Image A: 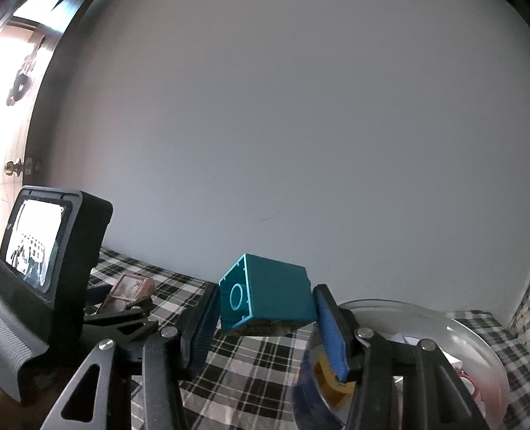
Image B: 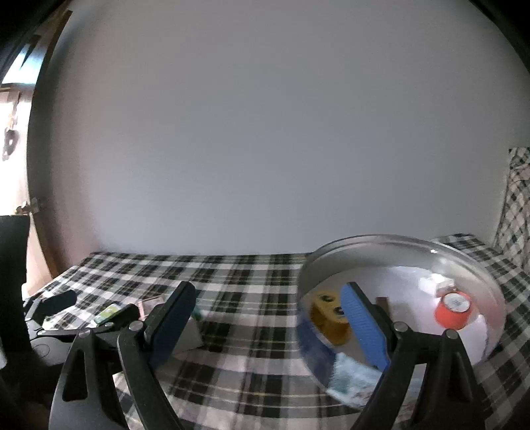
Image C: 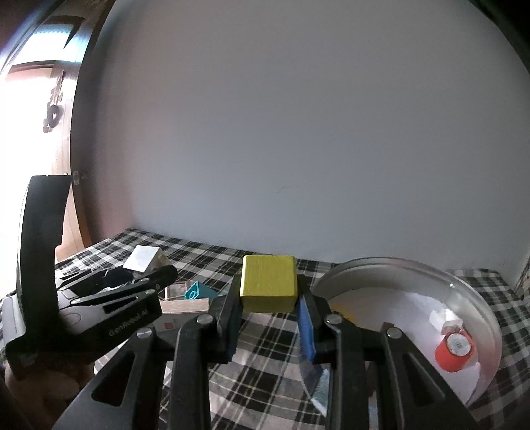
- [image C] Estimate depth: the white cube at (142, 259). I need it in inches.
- 6.6 inches
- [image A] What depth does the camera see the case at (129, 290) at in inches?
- 7.4 inches
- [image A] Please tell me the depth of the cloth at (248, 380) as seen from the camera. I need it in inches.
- 7.1 inches
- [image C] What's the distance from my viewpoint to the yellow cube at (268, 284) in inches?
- 3.8 inches
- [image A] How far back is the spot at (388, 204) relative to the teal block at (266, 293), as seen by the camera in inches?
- 9.5 inches
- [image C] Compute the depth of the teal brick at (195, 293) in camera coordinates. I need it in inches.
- 9.9 inches
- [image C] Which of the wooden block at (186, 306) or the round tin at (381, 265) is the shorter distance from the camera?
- The wooden block
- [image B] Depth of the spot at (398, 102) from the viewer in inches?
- 11.3 inches
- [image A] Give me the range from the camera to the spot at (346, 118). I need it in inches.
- 12.9 inches
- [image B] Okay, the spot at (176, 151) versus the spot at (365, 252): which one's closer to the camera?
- The spot at (365, 252)
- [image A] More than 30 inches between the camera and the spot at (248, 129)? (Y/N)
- N
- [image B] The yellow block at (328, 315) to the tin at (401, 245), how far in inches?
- 7.7 inches
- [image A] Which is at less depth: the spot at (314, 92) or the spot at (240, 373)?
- The spot at (240, 373)
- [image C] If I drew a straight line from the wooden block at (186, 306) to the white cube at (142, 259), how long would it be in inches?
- 3.3 inches
